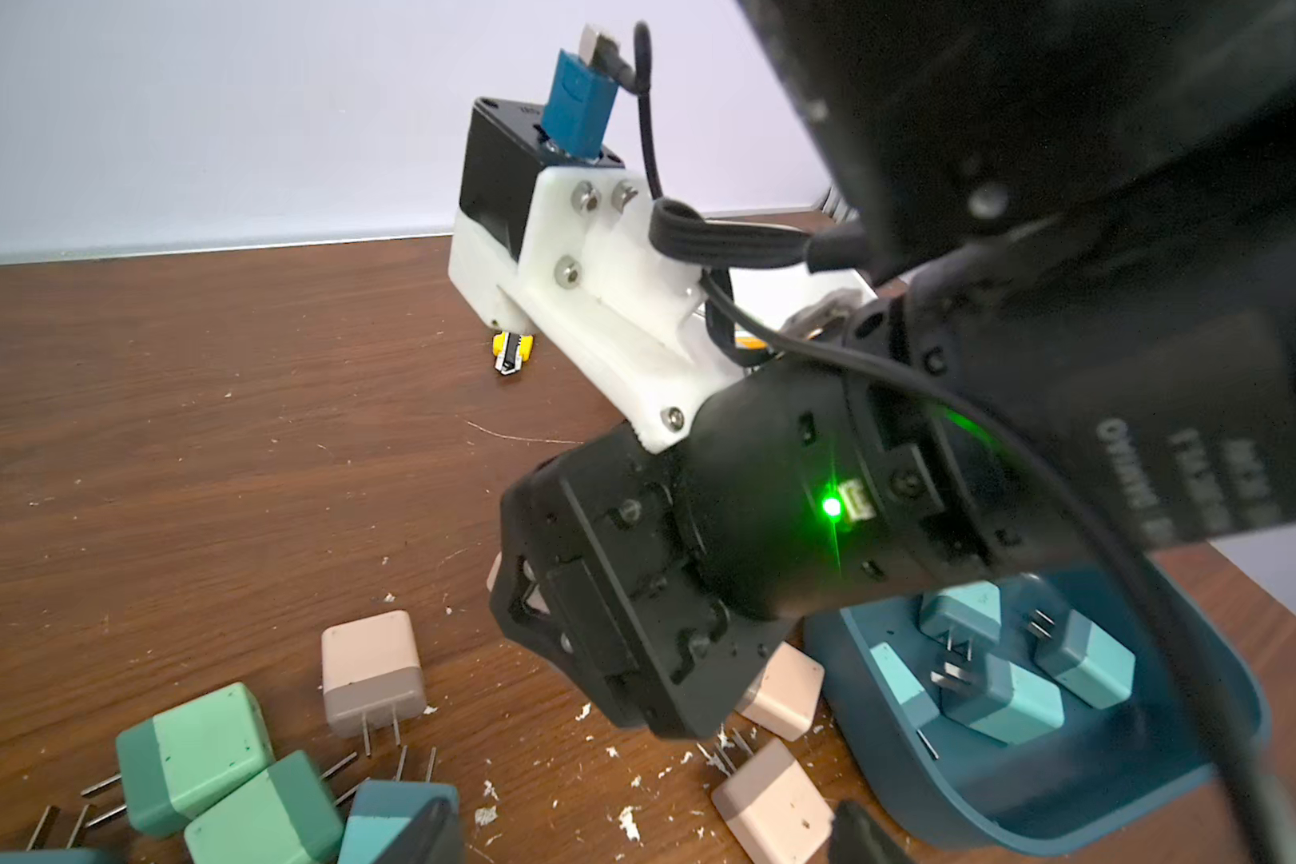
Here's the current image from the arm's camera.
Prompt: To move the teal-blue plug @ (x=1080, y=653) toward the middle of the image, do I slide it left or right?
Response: left

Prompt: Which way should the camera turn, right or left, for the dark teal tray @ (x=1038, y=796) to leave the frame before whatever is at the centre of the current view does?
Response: left

